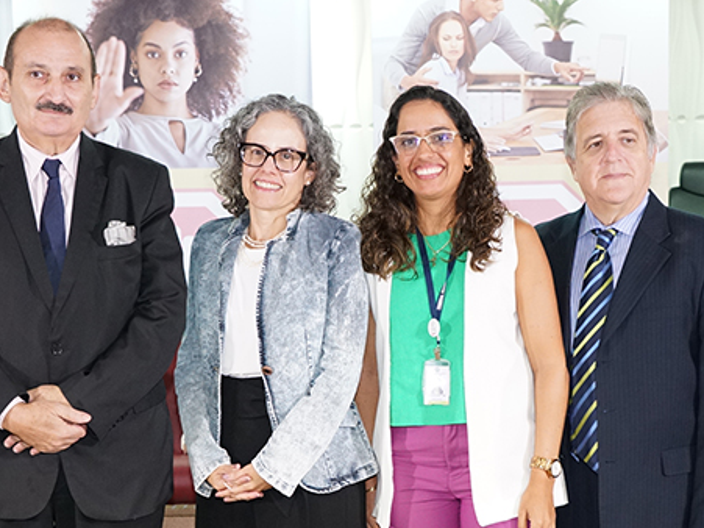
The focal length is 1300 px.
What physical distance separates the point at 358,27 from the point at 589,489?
8.01 m

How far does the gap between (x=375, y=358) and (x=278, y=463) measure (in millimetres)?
355

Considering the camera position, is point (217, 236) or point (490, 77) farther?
point (490, 77)

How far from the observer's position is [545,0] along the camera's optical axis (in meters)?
5.21

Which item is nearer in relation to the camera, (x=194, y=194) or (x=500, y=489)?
(x=500, y=489)

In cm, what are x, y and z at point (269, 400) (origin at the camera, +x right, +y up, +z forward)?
(-17, -28, 264)

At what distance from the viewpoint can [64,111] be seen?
271cm

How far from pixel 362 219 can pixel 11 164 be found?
2.42 ft

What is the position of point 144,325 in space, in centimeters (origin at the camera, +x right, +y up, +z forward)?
(-43, -13, 266)

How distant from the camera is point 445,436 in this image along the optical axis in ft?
8.69

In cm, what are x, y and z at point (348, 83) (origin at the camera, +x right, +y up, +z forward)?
(-3, 145, 1070)

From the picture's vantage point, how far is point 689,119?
1038 cm

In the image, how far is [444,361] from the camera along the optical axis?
265cm

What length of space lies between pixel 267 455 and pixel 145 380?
0.98ft

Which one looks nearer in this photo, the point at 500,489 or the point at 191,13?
the point at 500,489

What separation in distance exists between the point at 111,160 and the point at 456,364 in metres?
0.84

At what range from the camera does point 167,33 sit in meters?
5.32

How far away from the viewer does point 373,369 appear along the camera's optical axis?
2.79m

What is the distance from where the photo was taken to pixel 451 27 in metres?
5.22

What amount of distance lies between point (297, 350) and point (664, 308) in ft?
2.52

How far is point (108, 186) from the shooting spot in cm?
274
